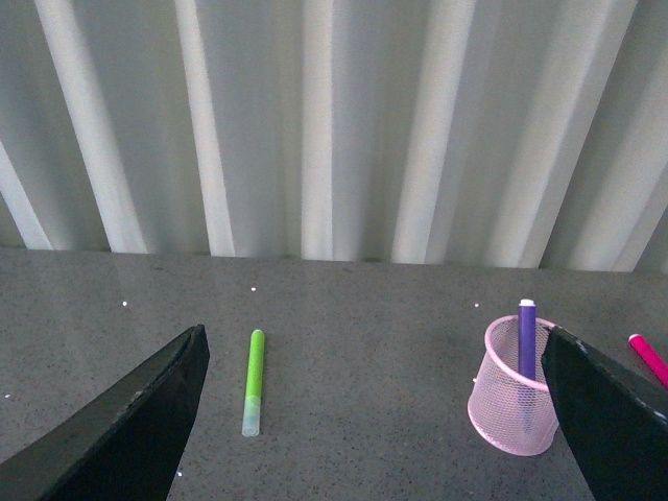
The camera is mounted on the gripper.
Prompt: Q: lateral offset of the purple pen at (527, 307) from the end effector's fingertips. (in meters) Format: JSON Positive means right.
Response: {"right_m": 0.170}

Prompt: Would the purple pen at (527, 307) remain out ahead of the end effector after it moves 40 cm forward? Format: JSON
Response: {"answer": false}

